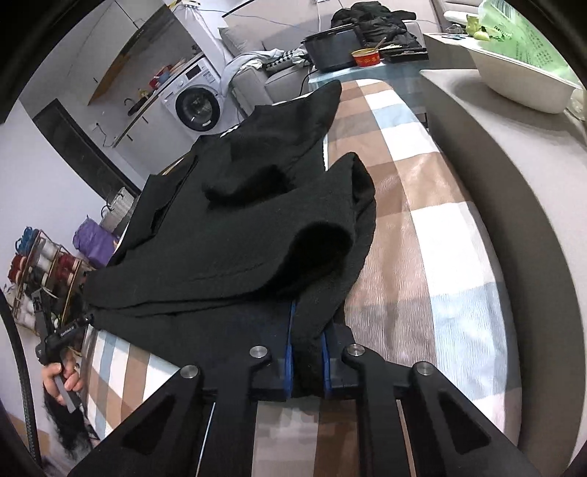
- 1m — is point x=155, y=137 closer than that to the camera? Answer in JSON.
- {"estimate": false}
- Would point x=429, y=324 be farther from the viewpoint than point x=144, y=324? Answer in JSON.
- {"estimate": false}
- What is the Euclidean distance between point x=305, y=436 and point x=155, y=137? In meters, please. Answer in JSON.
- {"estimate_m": 3.372}
